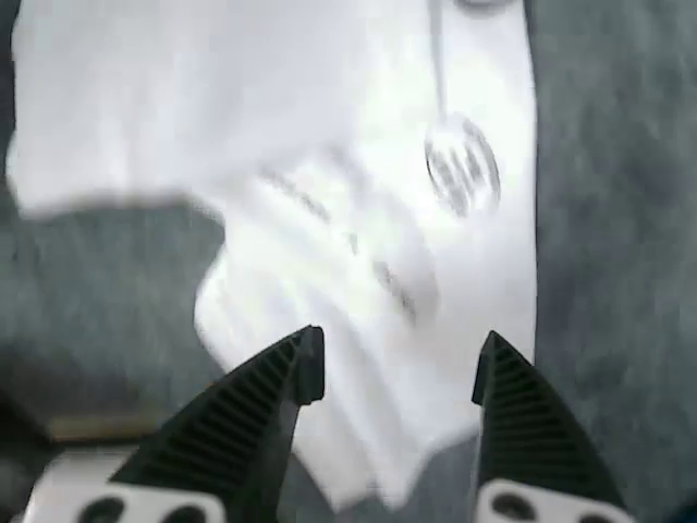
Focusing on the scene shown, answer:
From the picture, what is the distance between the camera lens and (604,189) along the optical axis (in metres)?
0.17

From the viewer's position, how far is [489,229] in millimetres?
179

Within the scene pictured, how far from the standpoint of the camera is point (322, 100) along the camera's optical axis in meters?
0.16

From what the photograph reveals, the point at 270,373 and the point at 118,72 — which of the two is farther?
the point at 118,72

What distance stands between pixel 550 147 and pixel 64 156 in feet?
0.54

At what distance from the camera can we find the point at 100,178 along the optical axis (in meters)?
0.17

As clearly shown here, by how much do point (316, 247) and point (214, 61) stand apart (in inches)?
2.72

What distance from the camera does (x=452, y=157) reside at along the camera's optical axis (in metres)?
0.17

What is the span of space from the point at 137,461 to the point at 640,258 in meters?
0.18

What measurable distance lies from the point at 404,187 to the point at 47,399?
16.1cm

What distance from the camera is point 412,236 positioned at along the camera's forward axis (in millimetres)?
178

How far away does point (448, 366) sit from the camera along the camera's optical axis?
0.645 ft

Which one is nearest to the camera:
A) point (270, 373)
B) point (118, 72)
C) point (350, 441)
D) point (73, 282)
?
point (270, 373)

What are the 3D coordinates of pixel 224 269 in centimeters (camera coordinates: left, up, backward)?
(4.9, -0.3, -17.9)

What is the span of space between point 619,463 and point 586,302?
3.23 inches

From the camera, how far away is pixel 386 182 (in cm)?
17.1

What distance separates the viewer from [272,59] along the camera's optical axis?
15.6 centimetres

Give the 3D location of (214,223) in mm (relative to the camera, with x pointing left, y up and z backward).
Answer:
(51, 13, -173)

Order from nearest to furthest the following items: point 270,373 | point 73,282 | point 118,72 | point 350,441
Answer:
point 270,373, point 118,72, point 73,282, point 350,441

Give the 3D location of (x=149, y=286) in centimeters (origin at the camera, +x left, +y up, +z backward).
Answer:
(7.7, -0.9, -18.0)

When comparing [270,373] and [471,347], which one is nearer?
[270,373]

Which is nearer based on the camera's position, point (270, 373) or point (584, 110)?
point (270, 373)

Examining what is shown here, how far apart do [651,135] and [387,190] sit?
0.305 feet
